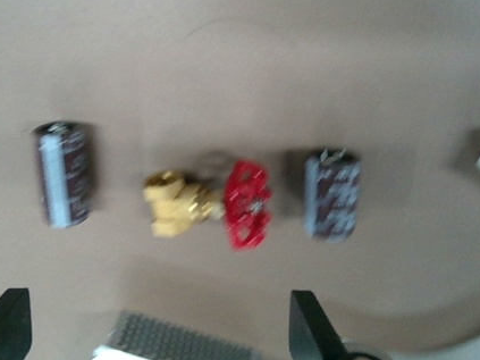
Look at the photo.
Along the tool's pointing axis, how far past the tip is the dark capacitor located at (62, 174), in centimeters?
About 10.1cm.
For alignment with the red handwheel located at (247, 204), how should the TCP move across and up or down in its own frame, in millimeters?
To line the gripper up with the red handwheel located at (247, 204) in its own frame, it should move 43mm to the right and 25mm up.
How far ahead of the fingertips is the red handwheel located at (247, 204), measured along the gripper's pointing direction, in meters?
0.078m.
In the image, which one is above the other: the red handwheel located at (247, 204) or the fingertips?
In the image, the red handwheel located at (247, 204) is above the fingertips.
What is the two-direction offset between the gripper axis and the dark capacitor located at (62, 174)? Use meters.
The in-plane displacement from the gripper axis to the dark capacitor located at (62, 174) amounts to 0.064m to the left and 0.038m up.
